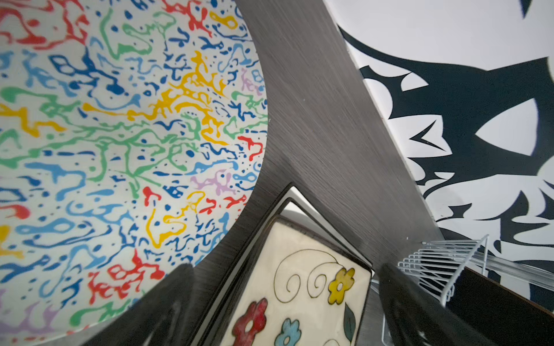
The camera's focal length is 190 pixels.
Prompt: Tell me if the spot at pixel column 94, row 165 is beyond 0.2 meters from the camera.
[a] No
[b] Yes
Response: a

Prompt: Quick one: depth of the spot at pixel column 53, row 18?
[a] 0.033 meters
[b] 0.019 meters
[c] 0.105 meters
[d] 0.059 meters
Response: c

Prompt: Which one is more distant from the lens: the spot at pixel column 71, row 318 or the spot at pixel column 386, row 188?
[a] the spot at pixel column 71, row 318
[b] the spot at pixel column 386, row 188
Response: b

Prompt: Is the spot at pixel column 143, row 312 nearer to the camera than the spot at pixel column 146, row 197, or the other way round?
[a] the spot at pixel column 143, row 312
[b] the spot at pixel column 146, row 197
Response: a

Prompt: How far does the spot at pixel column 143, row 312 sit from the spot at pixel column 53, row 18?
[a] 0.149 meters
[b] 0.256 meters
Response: a

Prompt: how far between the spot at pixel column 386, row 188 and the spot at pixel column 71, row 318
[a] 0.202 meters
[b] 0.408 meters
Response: b

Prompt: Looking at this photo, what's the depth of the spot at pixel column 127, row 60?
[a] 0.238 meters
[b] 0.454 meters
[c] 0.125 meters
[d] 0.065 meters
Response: c

